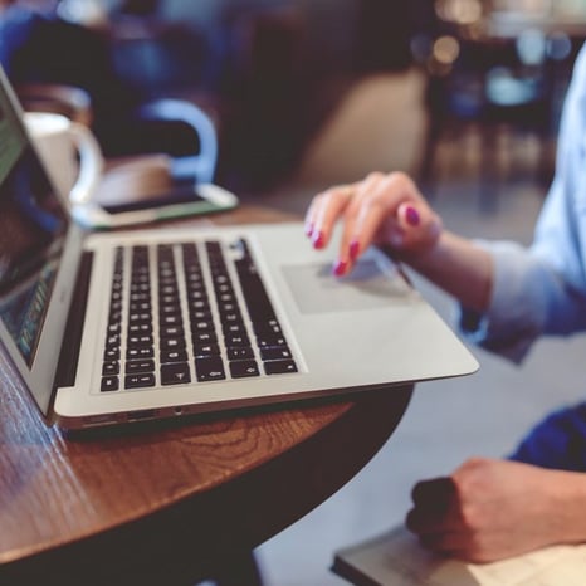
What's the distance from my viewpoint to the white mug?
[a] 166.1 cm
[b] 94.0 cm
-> b
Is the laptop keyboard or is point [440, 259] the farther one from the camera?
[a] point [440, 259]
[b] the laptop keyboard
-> a
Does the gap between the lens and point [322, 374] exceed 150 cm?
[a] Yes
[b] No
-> b
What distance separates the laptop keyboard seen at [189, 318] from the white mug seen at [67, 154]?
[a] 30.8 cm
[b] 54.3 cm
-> a
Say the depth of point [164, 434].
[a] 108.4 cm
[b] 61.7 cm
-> b
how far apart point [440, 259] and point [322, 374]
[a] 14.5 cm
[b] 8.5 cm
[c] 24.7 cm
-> c
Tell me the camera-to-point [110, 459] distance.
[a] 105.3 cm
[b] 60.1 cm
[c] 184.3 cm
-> b
